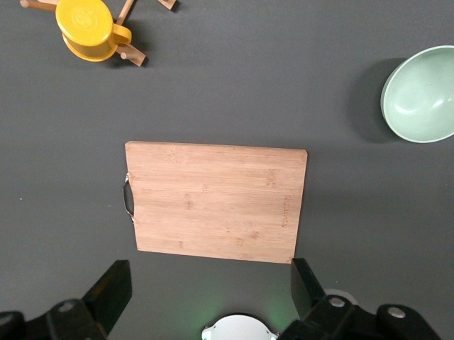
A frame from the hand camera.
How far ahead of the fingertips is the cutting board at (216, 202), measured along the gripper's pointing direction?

approx. 36.4cm

